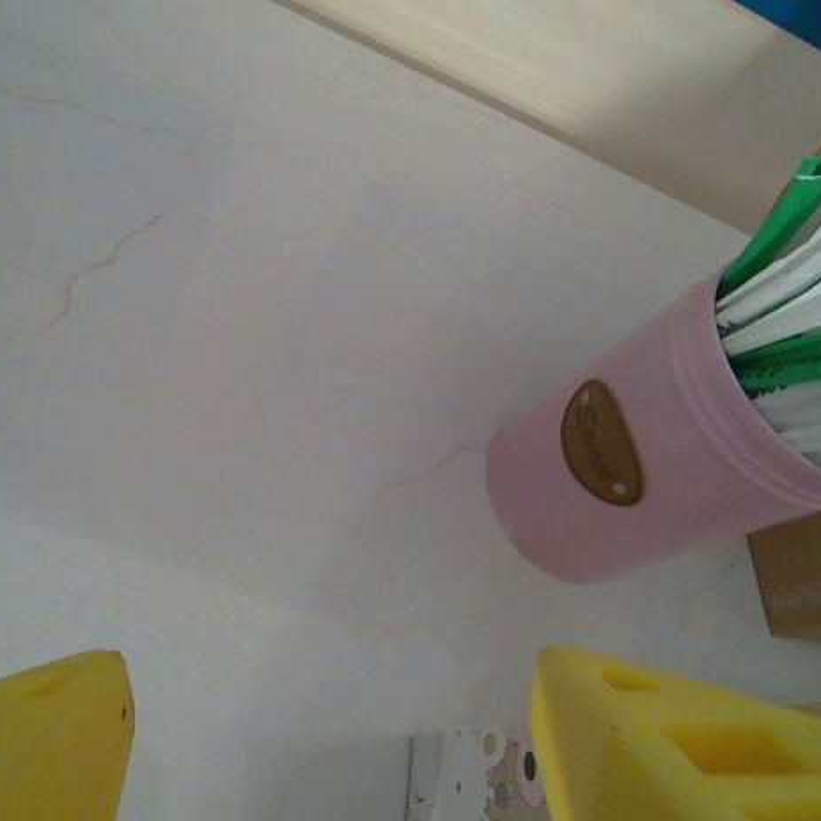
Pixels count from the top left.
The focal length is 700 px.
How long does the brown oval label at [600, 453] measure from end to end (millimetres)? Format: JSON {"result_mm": 54}
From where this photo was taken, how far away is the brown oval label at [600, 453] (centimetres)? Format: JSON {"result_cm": 30.1}
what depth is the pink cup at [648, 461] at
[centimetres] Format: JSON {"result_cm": 28.2}
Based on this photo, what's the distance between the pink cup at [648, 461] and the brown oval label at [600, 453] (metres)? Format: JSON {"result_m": 0.022}
